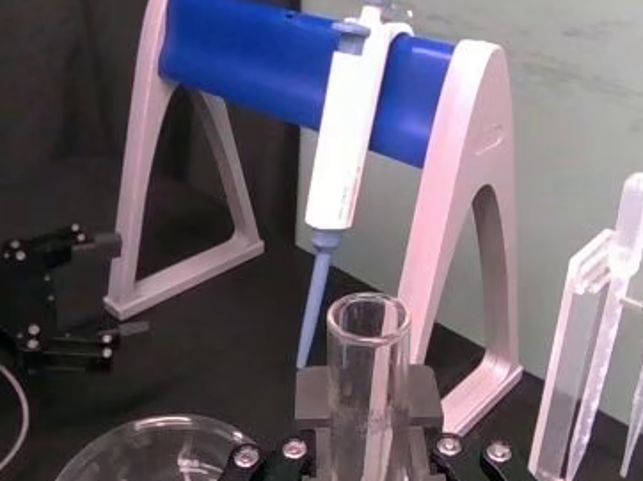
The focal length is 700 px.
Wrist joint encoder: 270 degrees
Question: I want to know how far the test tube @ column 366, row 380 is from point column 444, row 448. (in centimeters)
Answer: around 2.1cm

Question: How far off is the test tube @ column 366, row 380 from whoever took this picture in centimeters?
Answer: around 14.1cm

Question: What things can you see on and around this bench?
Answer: I can see a pipette on a blue and grey stand, a clear glass tube, a round clear dish, a clear plastic rack at the right and a black mechanical device at the left.

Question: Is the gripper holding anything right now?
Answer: Yes, it appears to be holding a clear glass tube upright between its jaws.

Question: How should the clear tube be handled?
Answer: Gently, keeping it upright and not squeezing hard.

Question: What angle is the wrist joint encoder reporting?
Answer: 270 degrees

